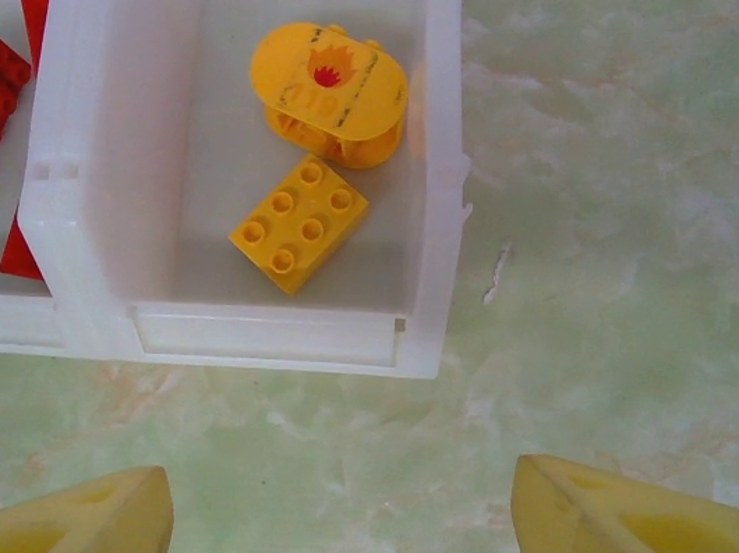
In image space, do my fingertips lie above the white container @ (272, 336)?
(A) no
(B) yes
A
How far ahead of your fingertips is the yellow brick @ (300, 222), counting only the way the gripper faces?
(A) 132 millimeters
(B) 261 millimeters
A
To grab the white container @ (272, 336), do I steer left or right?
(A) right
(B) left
B
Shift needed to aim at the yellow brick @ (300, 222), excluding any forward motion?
13 millimeters left / 2 millimeters up
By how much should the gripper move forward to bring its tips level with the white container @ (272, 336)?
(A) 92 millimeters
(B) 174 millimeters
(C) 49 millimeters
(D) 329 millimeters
A
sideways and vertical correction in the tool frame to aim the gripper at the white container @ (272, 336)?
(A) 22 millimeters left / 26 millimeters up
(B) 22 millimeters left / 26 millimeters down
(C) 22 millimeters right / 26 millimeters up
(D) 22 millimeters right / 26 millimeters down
B
